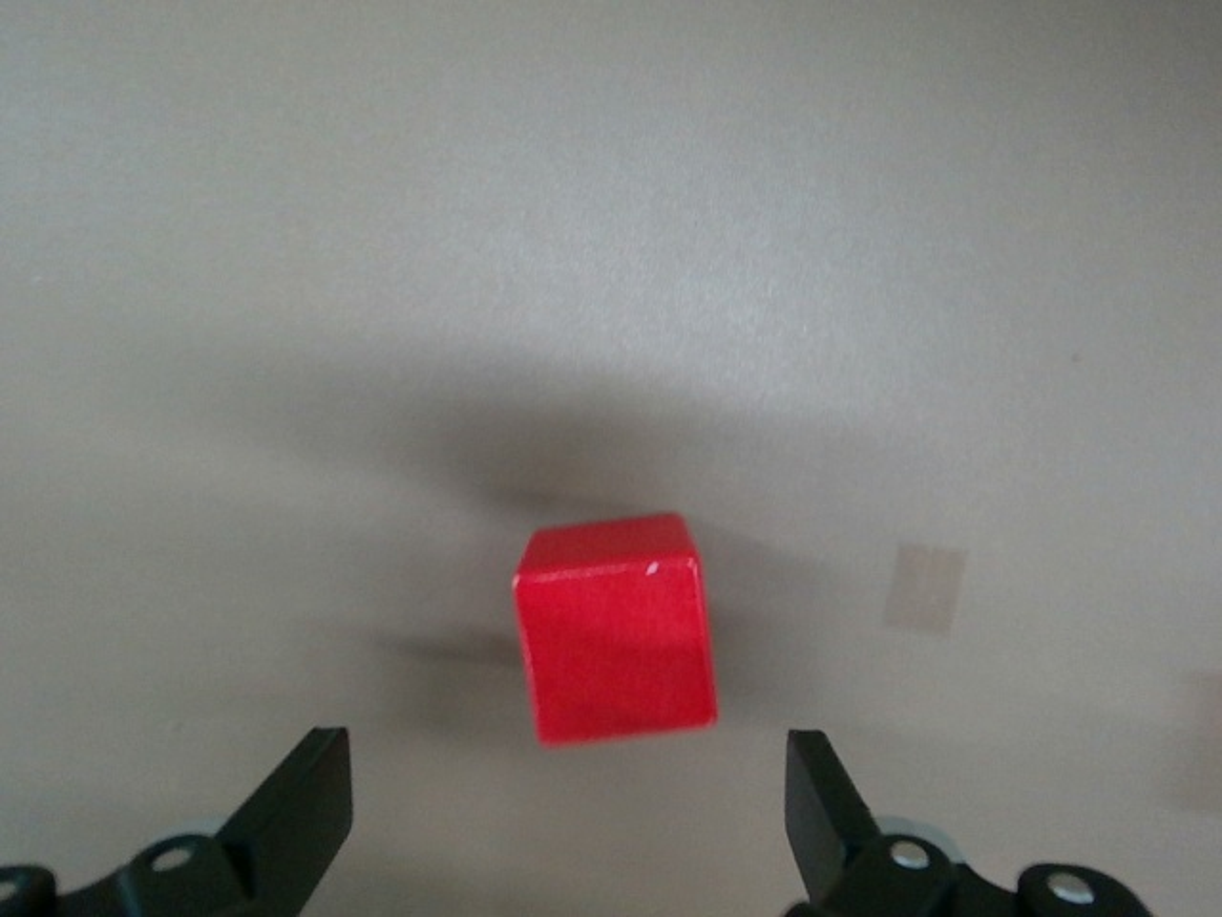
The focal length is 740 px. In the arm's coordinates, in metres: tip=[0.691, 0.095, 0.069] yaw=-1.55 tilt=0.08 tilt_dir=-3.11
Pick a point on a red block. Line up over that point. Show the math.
Red block: at (613, 621)
Going straight down, the gripper lands at: (578, 673)
Gap right in the image ≈ 0.009 m
Gap up in the image ≈ 0.015 m
Image right, in the arm's axes = (cos(yaw), sin(yaw)) = (cos(-1.55), sin(-1.55)) = (0.021, -1.000)
Image up, in the arm's axes = (-sin(yaw), cos(yaw)) = (1.000, 0.021)
Move = gap right · image right + gap up · image up = 0.009 · (0.021, -1.000) + 0.015 · (1.000, 0.021) = (0.015, -0.009) m
Target = tip + move = (0.691, 0.095) + (0.015, -0.009) = (0.706, 0.086) m
Length of the move = √(0.015² + (-0.009)²) = 0.017 m
Lined up already (within 0.02 m)? 0.017 < 0.02, so yes
